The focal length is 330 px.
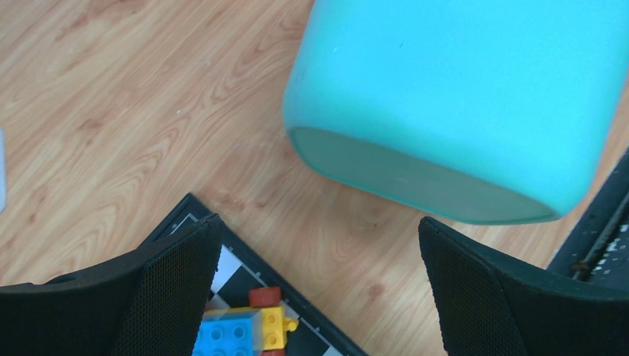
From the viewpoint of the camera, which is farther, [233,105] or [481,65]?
[233,105]

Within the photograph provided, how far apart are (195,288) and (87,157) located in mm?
316

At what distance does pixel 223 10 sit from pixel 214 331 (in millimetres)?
341

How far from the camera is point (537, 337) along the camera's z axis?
67 millimetres

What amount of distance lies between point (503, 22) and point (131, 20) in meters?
0.399

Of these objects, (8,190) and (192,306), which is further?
(8,190)

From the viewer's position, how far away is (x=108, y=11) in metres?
0.391

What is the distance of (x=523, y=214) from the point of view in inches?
7.45

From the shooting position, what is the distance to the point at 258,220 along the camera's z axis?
0.332 m

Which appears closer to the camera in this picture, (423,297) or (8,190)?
(423,297)

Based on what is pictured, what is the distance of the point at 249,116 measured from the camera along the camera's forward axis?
355mm

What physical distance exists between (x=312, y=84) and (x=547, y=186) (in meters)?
0.124

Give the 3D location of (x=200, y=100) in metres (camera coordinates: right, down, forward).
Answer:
(-0.125, -0.085, 0.362)

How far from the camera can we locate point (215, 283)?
30.2 centimetres

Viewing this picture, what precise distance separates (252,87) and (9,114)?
0.902 feet

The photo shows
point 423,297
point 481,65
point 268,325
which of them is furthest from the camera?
point 423,297

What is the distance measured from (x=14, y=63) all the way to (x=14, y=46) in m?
0.023

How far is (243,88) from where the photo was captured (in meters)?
0.362

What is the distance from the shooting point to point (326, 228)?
1.073ft

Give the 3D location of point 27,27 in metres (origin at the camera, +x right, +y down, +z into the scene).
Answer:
(-0.339, -0.178, 0.391)

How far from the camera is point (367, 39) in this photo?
6.42 inches

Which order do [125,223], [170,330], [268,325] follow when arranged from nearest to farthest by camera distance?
[170,330] < [268,325] < [125,223]

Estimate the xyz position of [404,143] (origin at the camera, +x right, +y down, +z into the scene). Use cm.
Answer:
(4.3, -1.7, 15.7)
